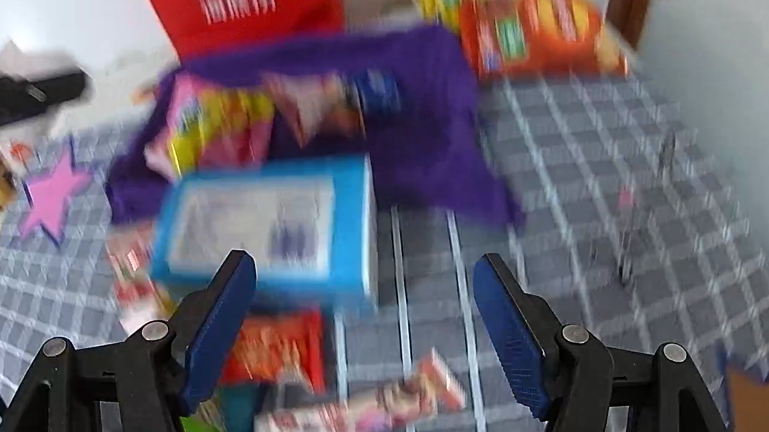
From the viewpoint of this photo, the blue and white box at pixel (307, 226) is two hundred twenty-four millimetres away.
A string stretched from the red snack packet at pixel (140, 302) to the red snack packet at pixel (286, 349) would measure one hundred thirty-two millimetres.
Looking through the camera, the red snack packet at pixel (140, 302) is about two hundred forty-three millimetres away.
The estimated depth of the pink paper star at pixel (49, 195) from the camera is three hundred sixty-one millimetres.
